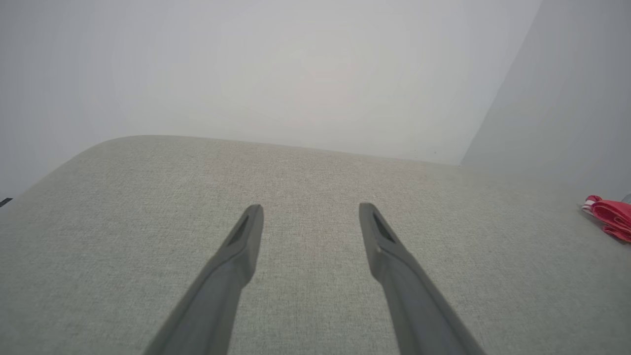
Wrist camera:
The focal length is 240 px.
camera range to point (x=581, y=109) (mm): 678
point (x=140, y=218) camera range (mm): 255
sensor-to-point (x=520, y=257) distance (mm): 277
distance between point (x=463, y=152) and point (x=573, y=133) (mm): 354
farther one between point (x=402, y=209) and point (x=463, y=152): point (x=463, y=152)
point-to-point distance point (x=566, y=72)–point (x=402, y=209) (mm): 716
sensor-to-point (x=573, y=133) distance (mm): 712
